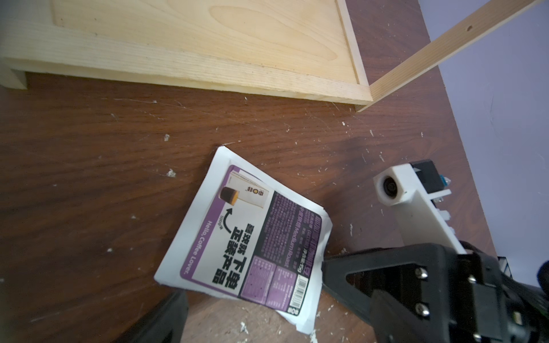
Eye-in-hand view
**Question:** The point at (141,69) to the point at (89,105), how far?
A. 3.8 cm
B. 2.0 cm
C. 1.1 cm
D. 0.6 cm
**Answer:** A

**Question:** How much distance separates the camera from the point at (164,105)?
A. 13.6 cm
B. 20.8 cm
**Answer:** A

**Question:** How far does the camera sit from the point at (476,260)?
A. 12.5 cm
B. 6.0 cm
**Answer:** A

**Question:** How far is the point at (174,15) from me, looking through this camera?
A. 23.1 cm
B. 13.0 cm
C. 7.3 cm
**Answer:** B

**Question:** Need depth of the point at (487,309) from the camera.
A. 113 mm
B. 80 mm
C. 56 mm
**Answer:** A

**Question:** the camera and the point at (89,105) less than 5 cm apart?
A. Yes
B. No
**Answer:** B

